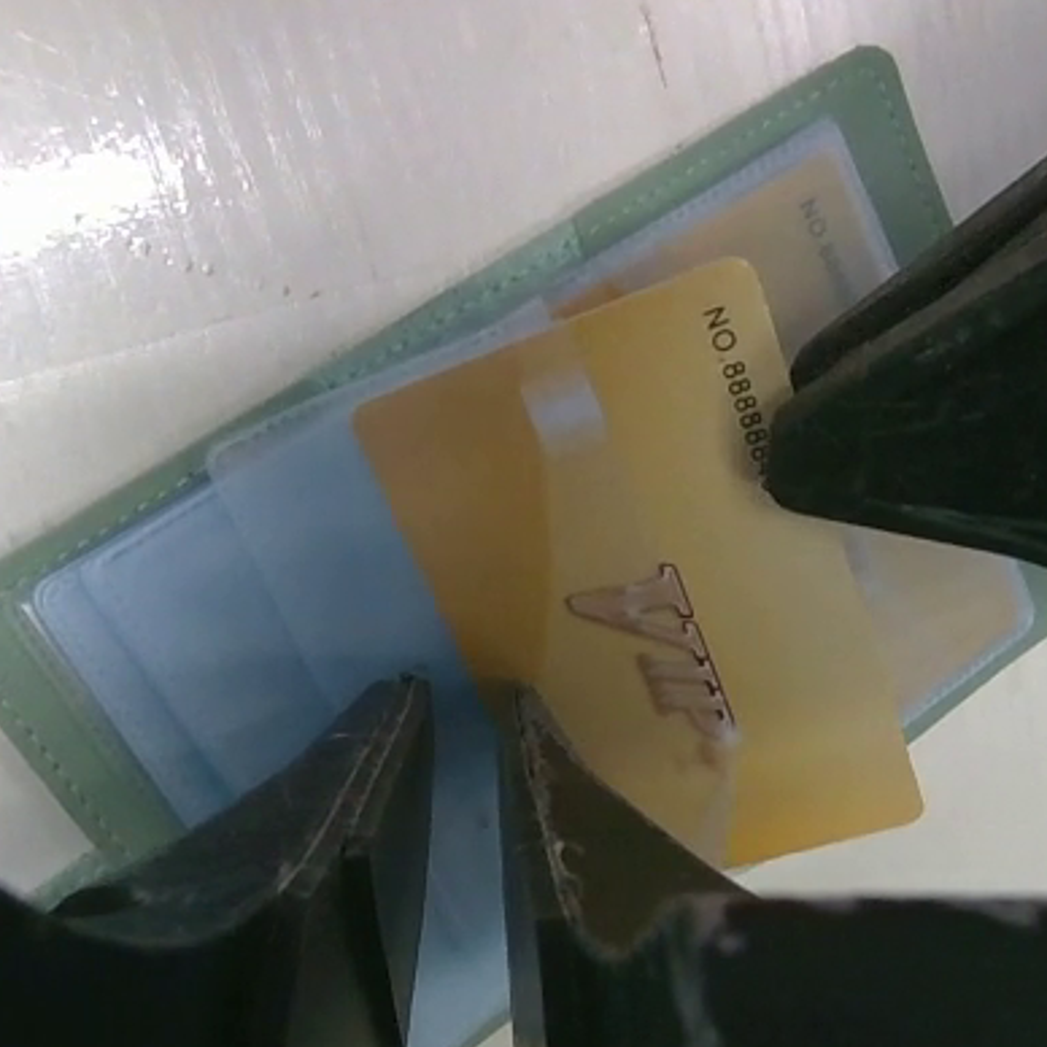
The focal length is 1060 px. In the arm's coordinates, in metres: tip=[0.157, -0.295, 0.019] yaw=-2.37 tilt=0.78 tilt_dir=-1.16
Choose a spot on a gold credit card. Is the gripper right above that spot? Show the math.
Gold credit card: at (605, 554)
Going straight down, the gripper lands at: (450, 688)
Offset right in the image: about 0.020 m
Offset up in the image: about 0.019 m
Image right, in the arm's axes = (cos(yaw), sin(yaw)) = (cos(-2.37), sin(-2.37)) = (-0.717, -0.697)
Image up, in the arm's axes = (-sin(yaw), cos(yaw)) = (0.697, -0.717)
Move = offset right * image right + offset up * image up = 0.020 * (-0.717, -0.697) + 0.019 * (0.697, -0.717) = (-0.001, -0.028) m
Goal = tip + move = (0.157, -0.295) + (-0.001, -0.028) = (0.156, -0.323) m
Distance to move = sqrt((-0.001)^2 + (-0.028)^2) = 0.028 m
Lined up (within 0.02 m)? 0.028 >= 0.02, so no
